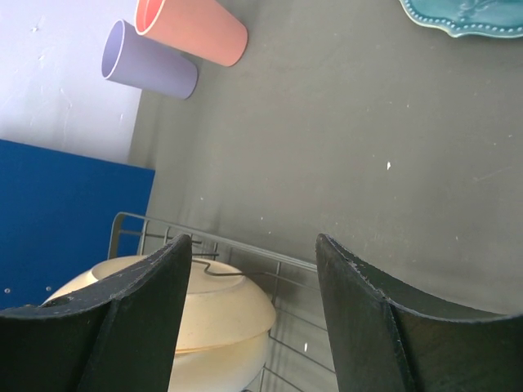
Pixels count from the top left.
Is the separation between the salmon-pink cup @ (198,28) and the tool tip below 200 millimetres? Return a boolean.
False
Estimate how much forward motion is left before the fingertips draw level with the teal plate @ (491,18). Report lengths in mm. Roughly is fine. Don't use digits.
One hundred forty-eight millimetres.
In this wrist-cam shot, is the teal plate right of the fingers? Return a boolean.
True
